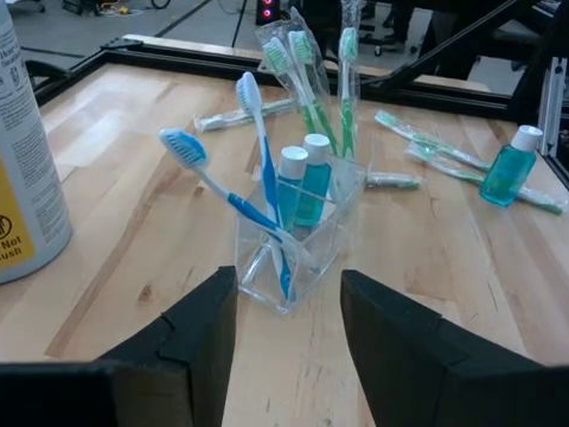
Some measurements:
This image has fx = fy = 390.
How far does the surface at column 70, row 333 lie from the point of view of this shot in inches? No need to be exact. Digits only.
11
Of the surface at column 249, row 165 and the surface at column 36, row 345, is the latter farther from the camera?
No.
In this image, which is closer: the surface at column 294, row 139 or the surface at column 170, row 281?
surface at column 170, row 281
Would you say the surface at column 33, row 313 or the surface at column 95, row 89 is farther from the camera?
surface at column 95, row 89
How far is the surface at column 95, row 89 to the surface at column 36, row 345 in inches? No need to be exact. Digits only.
18
